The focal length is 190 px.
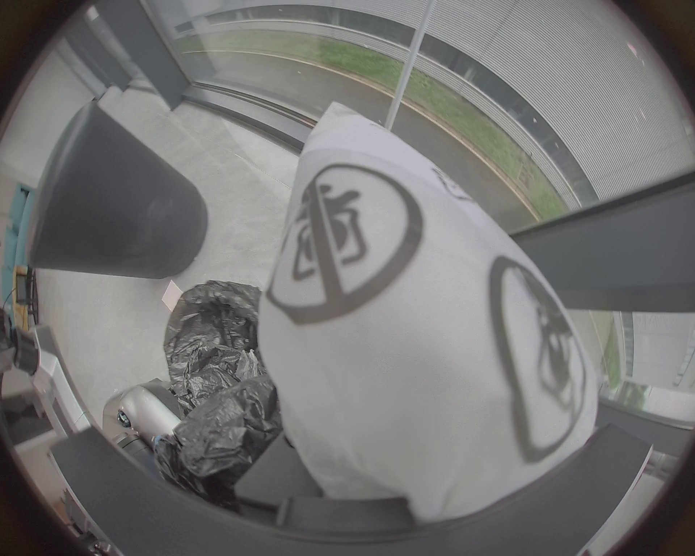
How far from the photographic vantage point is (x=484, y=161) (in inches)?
11.43

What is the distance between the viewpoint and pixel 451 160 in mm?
333
